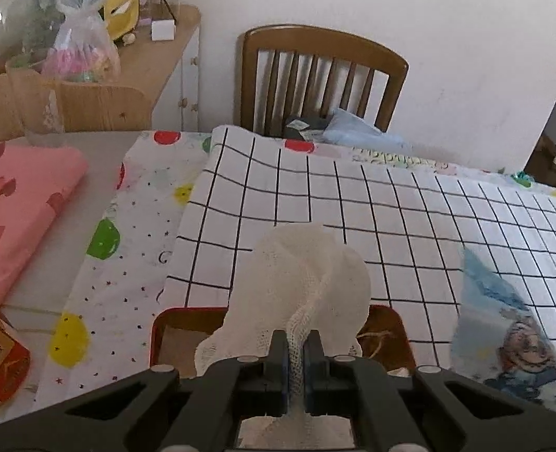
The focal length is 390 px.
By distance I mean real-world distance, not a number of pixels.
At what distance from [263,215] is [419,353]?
220mm

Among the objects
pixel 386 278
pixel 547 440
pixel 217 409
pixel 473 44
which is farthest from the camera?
pixel 473 44

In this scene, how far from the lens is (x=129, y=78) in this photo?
0.618 metres

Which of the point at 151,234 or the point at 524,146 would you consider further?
the point at 524,146

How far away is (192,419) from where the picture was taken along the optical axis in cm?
6.9

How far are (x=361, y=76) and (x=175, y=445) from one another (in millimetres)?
1110

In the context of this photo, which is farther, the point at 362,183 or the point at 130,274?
the point at 362,183

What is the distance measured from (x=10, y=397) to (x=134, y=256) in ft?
0.610

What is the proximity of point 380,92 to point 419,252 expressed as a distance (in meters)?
0.762

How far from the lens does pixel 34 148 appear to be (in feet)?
1.419

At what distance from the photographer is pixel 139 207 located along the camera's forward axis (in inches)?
16.65

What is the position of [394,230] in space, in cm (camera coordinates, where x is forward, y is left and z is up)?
(44.1, -13.5, -0.5)

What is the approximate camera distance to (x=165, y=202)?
429mm

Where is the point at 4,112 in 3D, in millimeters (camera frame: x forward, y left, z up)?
(481, 426, 182)

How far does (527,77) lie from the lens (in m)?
1.105

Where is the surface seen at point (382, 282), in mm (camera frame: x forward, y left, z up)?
(384, -105, -56)

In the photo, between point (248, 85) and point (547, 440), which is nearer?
point (547, 440)

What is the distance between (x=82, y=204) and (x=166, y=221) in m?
0.109

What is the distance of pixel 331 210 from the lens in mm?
453

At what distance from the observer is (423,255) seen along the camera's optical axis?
0.418m

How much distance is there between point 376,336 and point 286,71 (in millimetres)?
947

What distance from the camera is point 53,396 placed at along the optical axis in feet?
0.829

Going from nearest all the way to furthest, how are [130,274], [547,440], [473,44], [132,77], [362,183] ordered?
[547,440] < [130,274] < [362,183] < [132,77] < [473,44]
